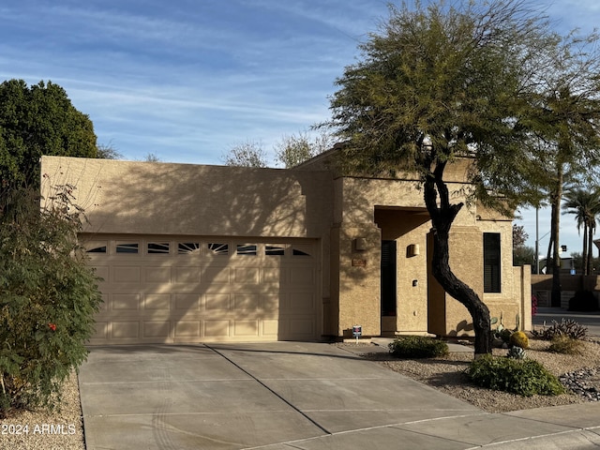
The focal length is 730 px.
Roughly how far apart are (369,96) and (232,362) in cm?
566

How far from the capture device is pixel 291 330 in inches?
666

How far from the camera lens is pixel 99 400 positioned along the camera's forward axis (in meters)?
10.4

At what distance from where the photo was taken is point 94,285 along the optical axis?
977 centimetres

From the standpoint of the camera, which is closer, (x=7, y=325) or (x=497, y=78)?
(x=7, y=325)

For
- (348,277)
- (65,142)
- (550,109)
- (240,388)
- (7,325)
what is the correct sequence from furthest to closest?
(65,142) → (348,277) → (550,109) → (240,388) → (7,325)

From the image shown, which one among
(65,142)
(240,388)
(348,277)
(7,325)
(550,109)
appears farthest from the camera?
(65,142)

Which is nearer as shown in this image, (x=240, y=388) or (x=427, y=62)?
(x=240, y=388)

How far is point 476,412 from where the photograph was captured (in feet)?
35.2

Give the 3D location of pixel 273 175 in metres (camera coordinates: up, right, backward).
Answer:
(1.14, -0.62, -16.88)

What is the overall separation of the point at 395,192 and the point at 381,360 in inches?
181

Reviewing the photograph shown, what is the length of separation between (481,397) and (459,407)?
66 centimetres

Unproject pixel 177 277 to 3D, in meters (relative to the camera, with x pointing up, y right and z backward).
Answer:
(-1.17, -2.71, -16.11)

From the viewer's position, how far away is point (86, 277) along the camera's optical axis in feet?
30.9

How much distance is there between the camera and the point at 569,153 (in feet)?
45.3

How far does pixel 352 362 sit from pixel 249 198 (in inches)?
182

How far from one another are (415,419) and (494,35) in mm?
8248

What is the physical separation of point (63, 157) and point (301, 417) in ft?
27.1

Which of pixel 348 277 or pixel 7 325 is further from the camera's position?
pixel 348 277

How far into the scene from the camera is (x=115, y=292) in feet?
51.4

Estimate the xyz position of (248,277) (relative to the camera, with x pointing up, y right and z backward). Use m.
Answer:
(-1.19, -1.17, -16.62)

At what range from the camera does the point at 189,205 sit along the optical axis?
16.1 meters

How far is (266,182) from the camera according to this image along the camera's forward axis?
1678cm
